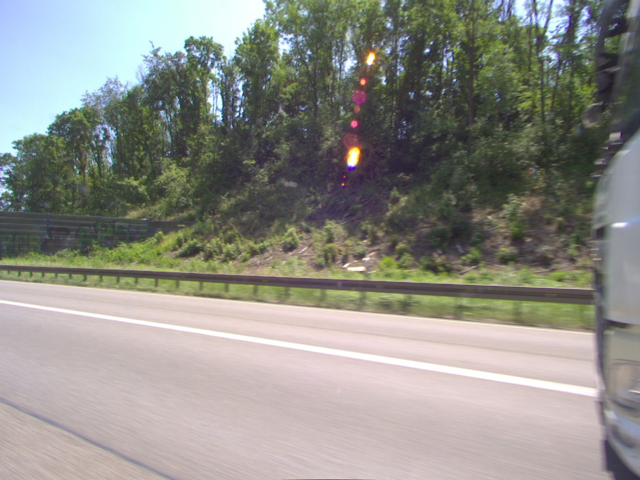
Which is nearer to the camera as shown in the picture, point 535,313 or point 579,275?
point 535,313

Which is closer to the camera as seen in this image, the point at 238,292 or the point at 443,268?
the point at 238,292

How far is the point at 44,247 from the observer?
34.5 metres

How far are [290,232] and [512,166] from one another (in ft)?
53.2

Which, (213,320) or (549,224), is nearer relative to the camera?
(213,320)

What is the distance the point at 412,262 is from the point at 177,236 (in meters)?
20.4

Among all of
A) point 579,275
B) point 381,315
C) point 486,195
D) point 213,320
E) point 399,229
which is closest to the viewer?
point 213,320

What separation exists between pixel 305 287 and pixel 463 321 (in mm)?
4652

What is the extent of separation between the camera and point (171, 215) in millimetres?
44301

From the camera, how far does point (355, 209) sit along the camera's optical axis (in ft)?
100

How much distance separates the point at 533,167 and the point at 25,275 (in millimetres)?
34271

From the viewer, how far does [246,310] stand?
33.2ft

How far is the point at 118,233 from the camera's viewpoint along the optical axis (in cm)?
3599

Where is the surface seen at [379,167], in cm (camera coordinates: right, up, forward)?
(630, 729, 4136)

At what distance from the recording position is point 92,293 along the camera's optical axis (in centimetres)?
1399

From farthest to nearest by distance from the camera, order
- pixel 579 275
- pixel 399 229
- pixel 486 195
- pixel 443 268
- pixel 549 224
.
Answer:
pixel 486 195, pixel 399 229, pixel 549 224, pixel 443 268, pixel 579 275

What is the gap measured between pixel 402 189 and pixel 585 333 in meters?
26.4

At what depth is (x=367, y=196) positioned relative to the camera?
33643 mm

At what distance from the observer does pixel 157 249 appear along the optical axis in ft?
104

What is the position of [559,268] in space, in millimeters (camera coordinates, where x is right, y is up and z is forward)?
(10650, -1200, 17273)

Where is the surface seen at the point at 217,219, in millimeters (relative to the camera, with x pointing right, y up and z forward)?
(-8965, 1704, 34619)

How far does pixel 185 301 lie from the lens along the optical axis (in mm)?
11980

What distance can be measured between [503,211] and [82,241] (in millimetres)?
34438
